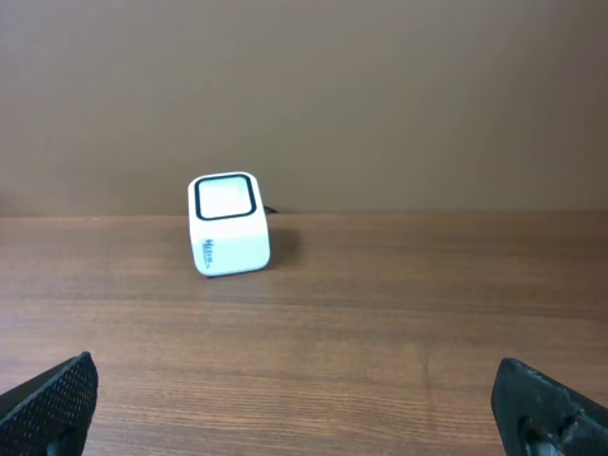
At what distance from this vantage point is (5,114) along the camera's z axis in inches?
24.05

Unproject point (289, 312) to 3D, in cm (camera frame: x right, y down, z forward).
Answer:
(-1.5, 8.6, 42.0)

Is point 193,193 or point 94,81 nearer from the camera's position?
point 193,193

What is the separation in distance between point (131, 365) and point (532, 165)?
1.830 feet

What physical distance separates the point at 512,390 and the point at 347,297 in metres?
0.354

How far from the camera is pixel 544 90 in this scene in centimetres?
52.7

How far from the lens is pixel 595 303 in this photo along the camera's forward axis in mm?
413

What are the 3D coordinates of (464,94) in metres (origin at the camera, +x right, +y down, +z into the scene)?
(0.209, -0.174, 0.539)

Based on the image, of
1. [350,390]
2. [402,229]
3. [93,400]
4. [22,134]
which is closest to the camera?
[93,400]

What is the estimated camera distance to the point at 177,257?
532 millimetres

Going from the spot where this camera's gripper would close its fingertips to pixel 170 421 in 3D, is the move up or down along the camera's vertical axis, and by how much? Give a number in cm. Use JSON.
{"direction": "down", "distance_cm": 11.1}

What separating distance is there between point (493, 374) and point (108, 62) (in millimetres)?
595

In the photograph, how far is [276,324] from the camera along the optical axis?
1.325 feet

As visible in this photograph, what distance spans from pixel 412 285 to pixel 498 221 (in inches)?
8.50

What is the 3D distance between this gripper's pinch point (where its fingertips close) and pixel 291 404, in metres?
0.244

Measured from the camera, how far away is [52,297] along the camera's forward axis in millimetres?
462

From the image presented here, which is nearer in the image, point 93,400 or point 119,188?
point 93,400

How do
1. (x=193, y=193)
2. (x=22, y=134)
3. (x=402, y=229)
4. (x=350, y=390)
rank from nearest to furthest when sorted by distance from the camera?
(x=350, y=390)
(x=193, y=193)
(x=402, y=229)
(x=22, y=134)

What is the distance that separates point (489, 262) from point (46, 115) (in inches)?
25.77

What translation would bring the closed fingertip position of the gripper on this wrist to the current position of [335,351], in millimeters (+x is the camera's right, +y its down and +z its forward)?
(30, 76, 273)

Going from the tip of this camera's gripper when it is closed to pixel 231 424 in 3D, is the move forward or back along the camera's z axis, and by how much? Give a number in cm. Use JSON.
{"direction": "forward", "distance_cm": 20.7}

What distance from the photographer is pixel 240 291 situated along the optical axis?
0.456 m

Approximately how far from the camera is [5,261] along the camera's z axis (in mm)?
545

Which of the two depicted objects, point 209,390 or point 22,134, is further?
point 22,134

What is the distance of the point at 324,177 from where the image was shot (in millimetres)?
612

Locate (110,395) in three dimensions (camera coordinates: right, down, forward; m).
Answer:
(-0.158, 0.137, 0.331)

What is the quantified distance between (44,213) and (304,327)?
0.543 meters
